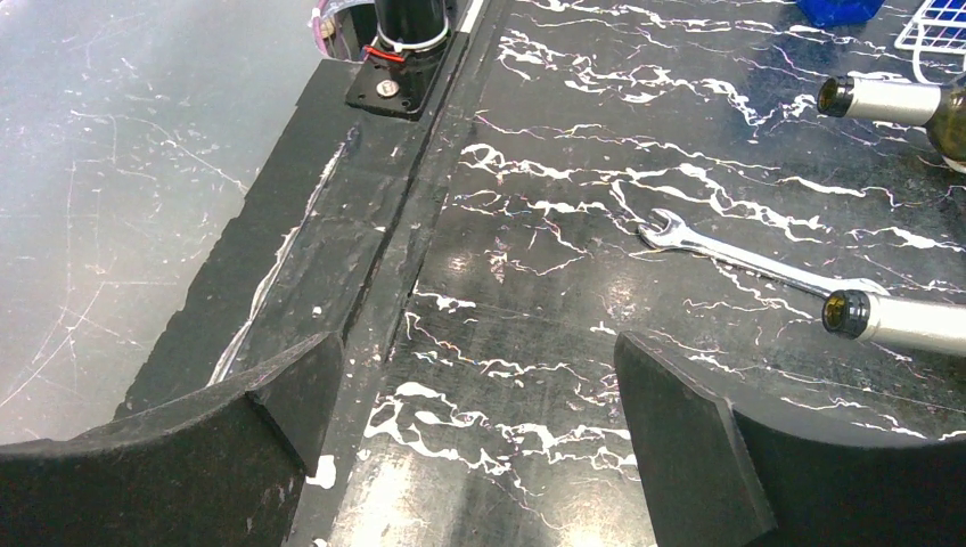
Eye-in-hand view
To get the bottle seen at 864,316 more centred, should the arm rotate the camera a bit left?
no
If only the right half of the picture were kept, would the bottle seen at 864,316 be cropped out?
no
